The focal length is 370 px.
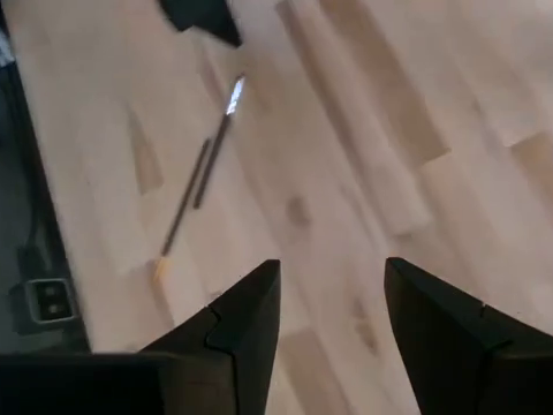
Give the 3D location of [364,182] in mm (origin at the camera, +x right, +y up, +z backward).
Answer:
(83, 23, -347)

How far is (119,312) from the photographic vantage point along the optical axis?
1.275 ft

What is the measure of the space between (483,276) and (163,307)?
300 millimetres

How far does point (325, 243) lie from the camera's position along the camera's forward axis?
0.347m

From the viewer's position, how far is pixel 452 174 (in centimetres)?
32.7

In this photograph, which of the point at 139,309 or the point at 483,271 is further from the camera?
the point at 139,309

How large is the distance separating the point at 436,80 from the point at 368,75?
6.5 cm

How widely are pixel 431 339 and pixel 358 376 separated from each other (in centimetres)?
27.5

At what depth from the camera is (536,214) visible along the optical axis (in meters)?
0.303

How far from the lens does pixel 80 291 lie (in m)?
0.405

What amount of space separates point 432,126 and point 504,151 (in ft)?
0.218

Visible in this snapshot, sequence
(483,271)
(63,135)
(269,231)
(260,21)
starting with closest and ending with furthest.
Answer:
(483,271) → (269,231) → (260,21) → (63,135)

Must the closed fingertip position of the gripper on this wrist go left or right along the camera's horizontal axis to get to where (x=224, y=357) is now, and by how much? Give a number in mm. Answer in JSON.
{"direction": "left", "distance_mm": 26}

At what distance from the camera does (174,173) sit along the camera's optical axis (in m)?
0.401

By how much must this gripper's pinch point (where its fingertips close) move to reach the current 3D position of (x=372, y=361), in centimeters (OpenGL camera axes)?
(6.6, -11.5, -20.9)

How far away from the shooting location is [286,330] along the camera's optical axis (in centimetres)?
34.1

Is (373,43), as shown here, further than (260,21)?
No

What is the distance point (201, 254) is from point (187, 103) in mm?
165

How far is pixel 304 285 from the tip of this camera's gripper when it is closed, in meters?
0.242

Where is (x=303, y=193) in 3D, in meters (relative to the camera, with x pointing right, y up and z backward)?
(0.027, 0.014, -0.361)

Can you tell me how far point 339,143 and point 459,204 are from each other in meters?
0.124

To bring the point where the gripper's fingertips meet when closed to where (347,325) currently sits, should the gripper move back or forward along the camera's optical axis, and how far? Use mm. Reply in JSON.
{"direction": "forward", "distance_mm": 220}

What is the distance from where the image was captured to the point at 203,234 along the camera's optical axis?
380 millimetres

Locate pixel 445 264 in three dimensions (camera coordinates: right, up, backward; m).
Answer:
(0.148, -0.050, -0.316)

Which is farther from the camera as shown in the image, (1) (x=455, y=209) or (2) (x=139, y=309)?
(2) (x=139, y=309)

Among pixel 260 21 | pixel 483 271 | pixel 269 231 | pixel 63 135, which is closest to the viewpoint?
pixel 483 271

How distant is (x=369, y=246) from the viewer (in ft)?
1.102
